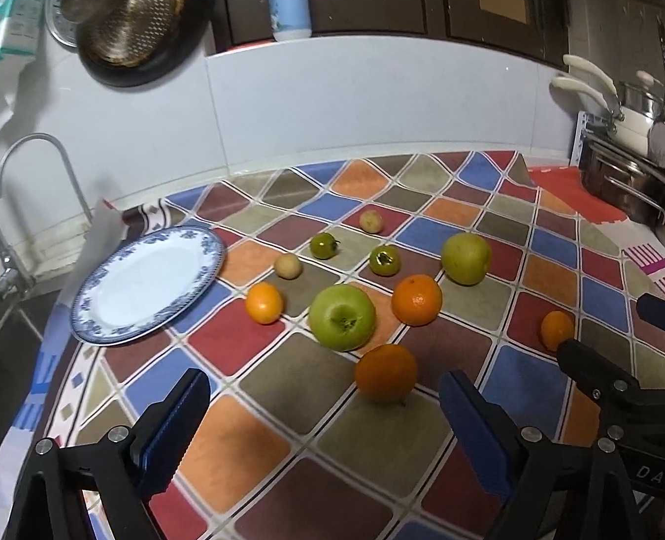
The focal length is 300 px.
does pixel x=452, y=339 sit further than 0.09 m away from the lens
Yes.
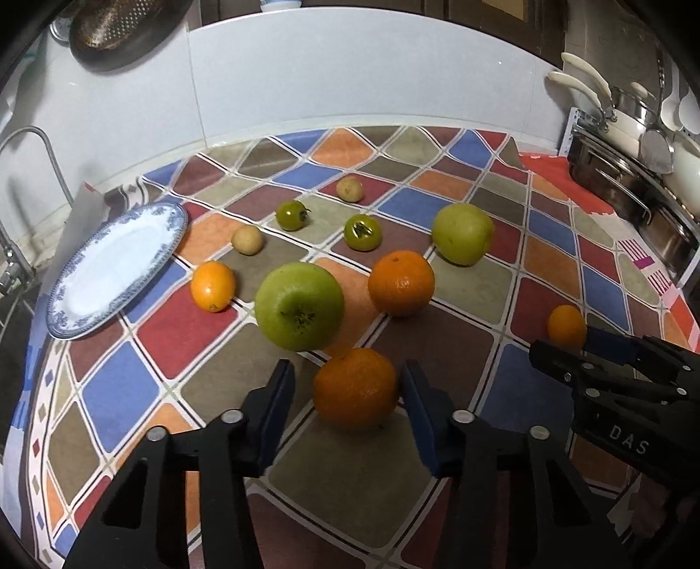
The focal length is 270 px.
does pixel x=398, y=210 sit further than 0.5 m away from the lens
No.
